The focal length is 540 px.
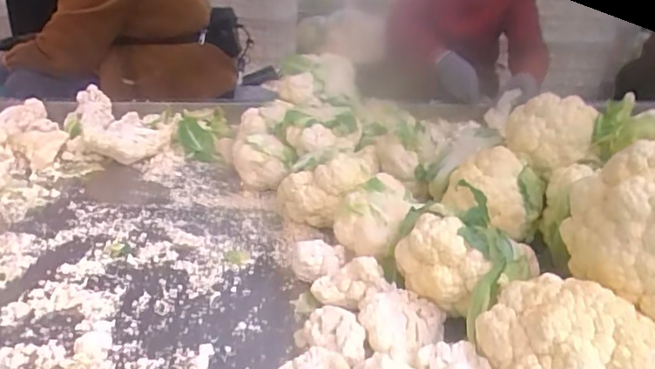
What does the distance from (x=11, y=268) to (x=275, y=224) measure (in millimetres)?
382

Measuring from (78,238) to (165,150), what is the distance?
0.351 meters

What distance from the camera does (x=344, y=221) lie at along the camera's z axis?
738 mm

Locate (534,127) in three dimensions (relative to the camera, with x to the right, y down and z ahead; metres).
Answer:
(0.306, -0.084, 0.798)

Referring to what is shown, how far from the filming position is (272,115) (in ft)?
3.582

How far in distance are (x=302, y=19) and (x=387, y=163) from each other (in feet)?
4.088

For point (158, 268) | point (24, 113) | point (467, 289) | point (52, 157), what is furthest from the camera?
point (24, 113)

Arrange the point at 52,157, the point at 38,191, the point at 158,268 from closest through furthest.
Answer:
1. the point at 158,268
2. the point at 38,191
3. the point at 52,157

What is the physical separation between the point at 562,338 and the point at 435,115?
83.5 cm

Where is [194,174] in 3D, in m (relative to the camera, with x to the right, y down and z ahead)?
(-0.266, -0.020, 1.079)

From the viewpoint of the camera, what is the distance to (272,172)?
3.179 ft

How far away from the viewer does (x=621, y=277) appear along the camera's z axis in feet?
1.715

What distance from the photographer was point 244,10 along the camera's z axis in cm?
196.9

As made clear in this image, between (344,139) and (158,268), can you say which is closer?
(158,268)

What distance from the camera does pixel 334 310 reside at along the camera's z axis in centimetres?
61.3

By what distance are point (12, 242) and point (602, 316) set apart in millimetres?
777

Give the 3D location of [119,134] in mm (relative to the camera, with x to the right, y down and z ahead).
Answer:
(-430, -104, 1117)

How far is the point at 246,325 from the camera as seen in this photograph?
2.147 feet

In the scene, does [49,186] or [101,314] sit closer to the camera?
[101,314]

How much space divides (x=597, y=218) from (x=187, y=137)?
2.858 ft

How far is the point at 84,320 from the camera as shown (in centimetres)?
64.4

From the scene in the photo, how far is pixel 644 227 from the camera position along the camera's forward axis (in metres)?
0.520

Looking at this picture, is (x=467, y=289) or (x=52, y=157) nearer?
(x=467, y=289)
